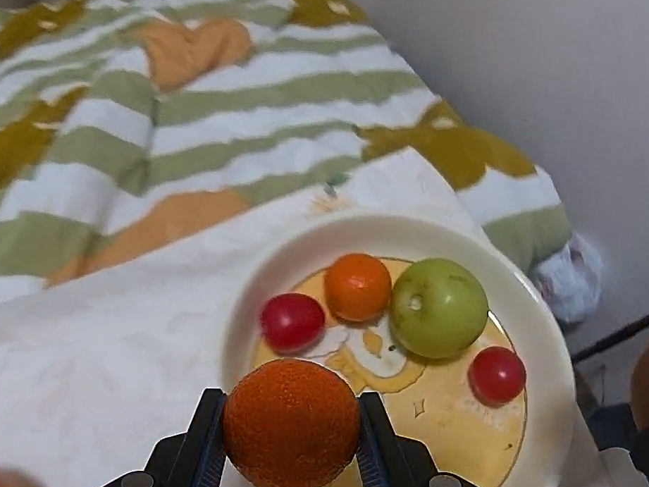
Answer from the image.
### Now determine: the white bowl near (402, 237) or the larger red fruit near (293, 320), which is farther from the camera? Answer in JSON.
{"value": "white bowl"}

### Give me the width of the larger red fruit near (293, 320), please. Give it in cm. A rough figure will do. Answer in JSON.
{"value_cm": 3}

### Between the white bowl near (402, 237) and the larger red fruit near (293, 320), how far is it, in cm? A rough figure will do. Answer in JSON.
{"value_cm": 9}

